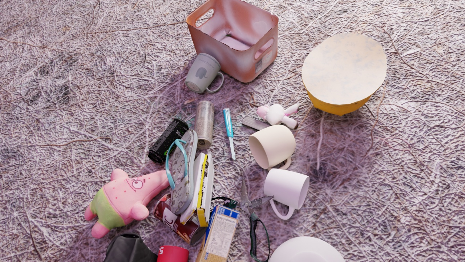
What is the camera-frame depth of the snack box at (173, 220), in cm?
79.0
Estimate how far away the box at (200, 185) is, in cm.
79.6
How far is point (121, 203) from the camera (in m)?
0.781
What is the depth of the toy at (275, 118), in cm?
94.0
